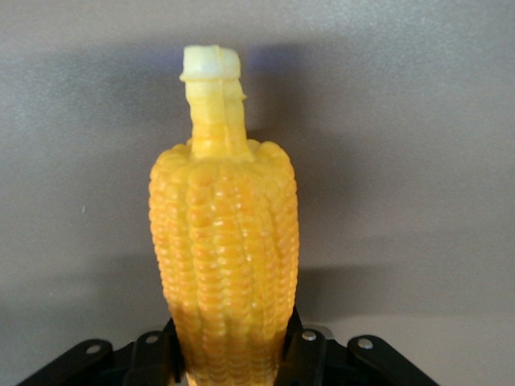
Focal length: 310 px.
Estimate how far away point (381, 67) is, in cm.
11.1
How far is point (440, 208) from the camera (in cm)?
12.9
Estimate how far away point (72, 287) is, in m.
0.17
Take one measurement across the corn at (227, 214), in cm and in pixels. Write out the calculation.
Physical size ≈ 4.8 cm
Endpoints: (150, 217), (296, 213)
Size in the image = √((296 - 150)² + (217 - 213)²) = 146 px
